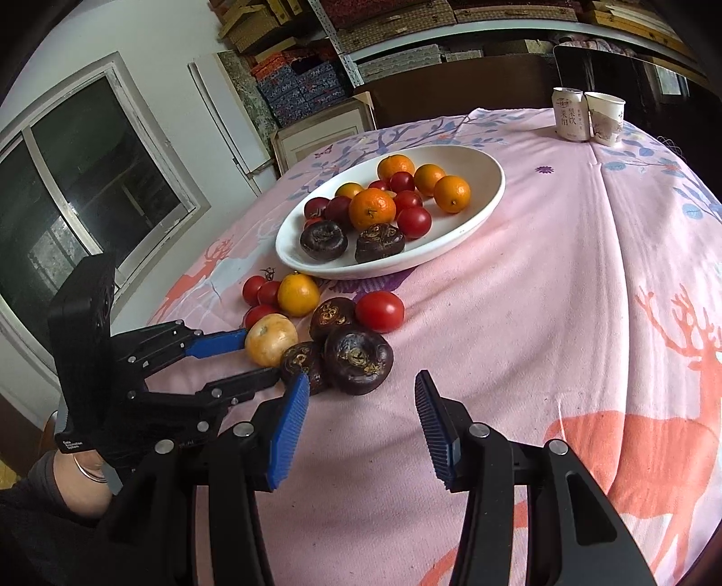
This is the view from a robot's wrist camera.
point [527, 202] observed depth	235 millimeters
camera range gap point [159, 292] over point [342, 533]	911 millimeters
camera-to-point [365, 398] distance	167 millimeters
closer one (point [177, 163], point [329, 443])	point [329, 443]
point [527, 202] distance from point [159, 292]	1353 millimeters
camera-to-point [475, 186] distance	256 millimeters
